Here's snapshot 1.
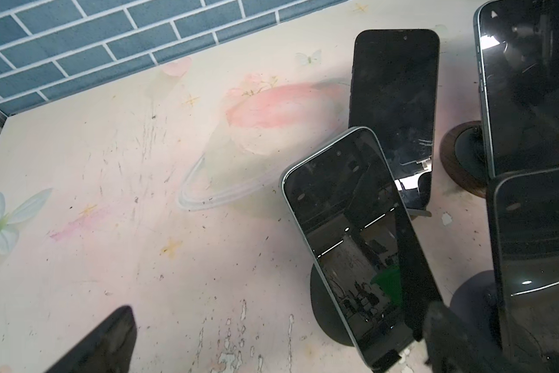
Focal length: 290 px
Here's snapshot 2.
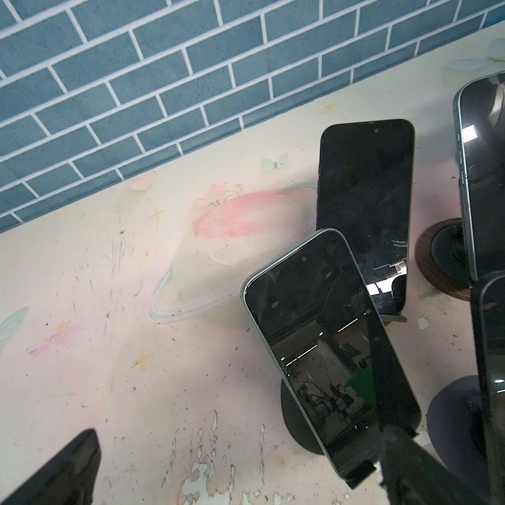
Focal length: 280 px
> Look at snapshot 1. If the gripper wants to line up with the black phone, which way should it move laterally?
Right
